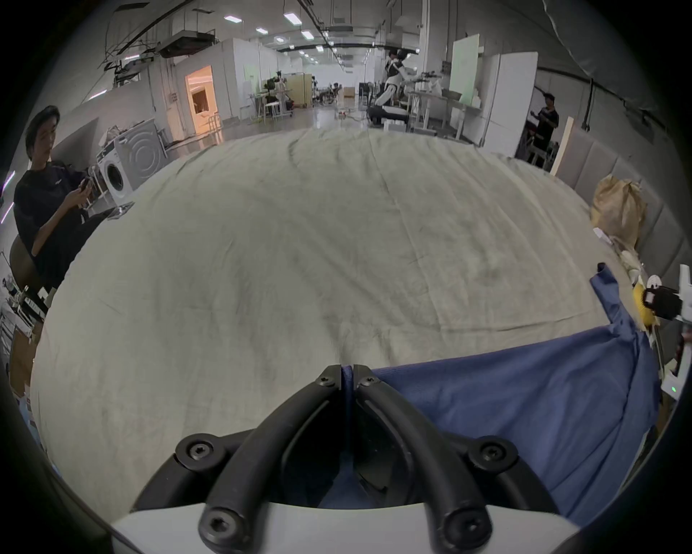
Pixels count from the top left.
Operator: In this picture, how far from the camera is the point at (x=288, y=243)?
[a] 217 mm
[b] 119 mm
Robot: [a]
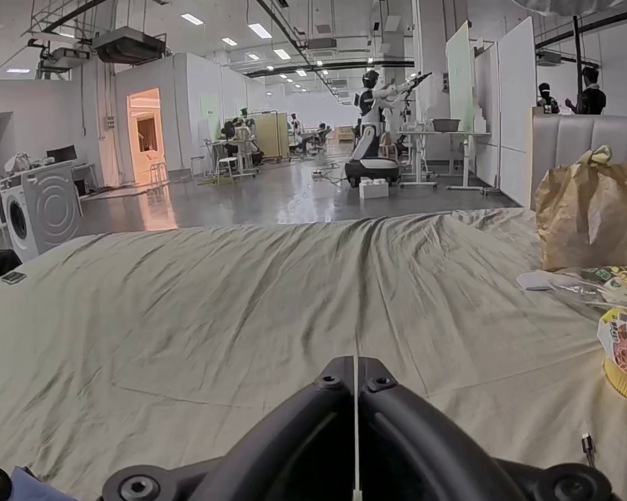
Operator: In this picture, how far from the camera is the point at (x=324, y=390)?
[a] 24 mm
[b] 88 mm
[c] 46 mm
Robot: [b]
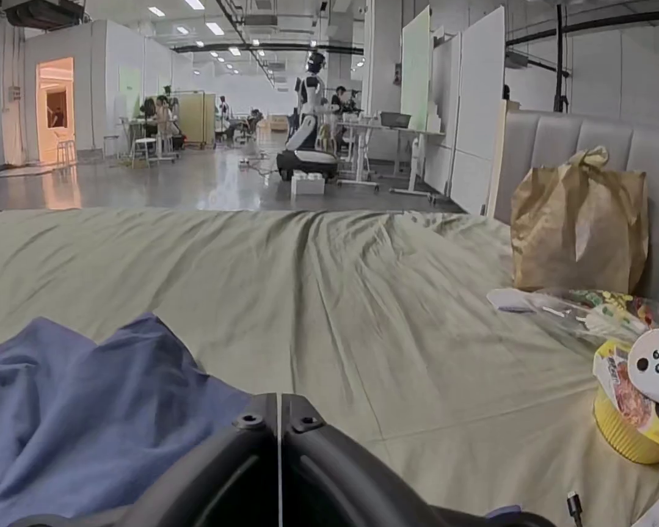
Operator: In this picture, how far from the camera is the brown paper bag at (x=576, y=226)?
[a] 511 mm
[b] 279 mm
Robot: [a]
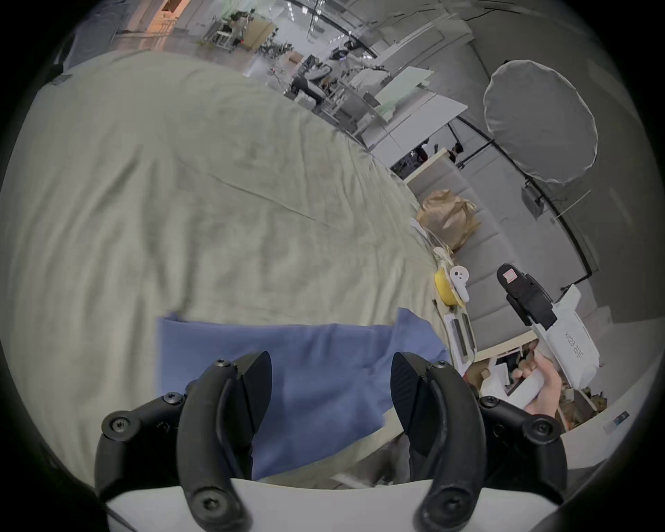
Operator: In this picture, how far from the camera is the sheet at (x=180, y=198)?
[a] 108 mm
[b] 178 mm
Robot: [b]
